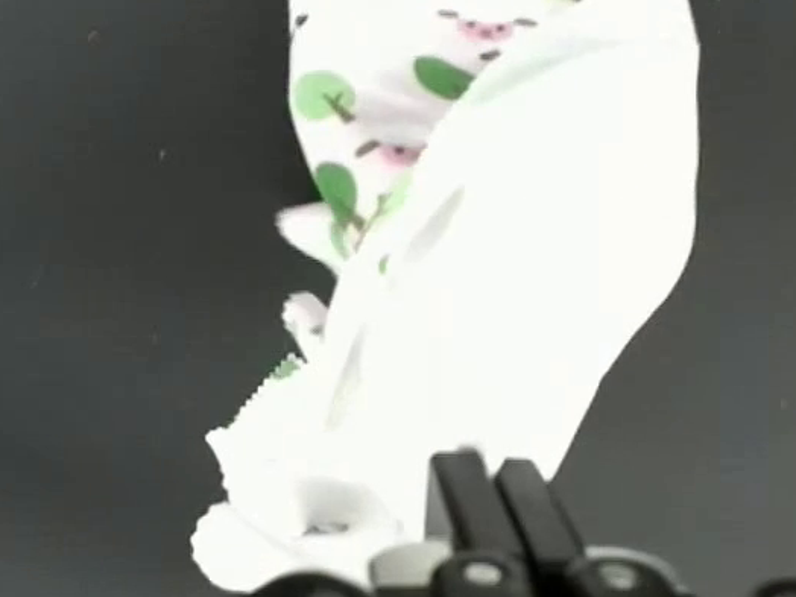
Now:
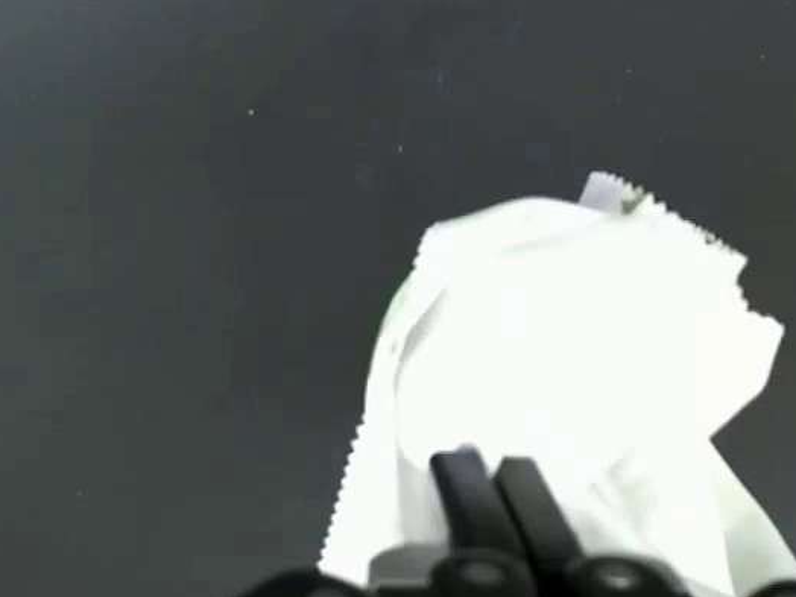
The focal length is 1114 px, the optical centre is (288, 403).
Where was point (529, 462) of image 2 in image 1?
moved
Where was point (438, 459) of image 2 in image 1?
moved
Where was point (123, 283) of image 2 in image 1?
out of view
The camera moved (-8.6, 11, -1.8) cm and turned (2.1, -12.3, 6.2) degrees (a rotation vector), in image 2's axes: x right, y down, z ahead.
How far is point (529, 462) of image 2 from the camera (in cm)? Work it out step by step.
In image 1: it moved, so can't triangulate
Depth ≈ 16.3 cm
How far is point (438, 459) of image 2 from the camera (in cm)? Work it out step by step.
In image 1: it moved, so can't triangulate
Depth ≈ 16.5 cm
